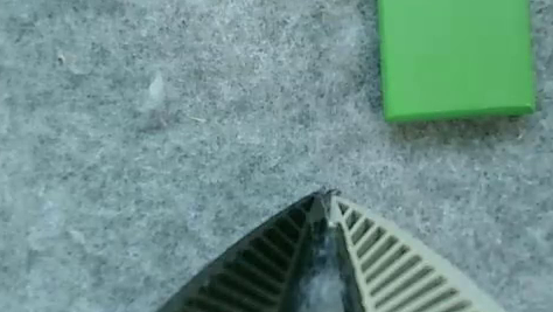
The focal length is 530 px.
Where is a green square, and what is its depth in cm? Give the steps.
Location: (456, 41)
Edges: (380, 48), (530, 38)
Apparent span = √((530 − 380)² + (48 − 38)²) = 150 px
True span ≈ 3.4 cm
Depth = focal length × true span / apparent span = 530 × 3.4 / 150 = 12.0 cm
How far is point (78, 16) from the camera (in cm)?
14.3
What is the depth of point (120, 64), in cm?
14.1
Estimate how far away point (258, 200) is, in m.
0.14
